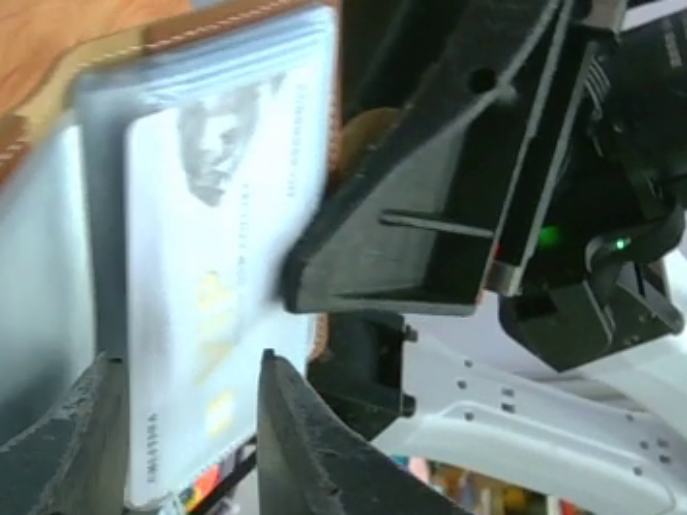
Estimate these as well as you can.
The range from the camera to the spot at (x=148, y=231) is 14.3 cm.
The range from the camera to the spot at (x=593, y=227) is 34.5 cm.
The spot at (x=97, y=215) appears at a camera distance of 13.7 cm.
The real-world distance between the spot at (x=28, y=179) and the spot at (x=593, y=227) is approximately 26.7 cm.
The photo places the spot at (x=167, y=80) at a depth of 13.9 cm.
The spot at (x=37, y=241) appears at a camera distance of 12.3 cm.
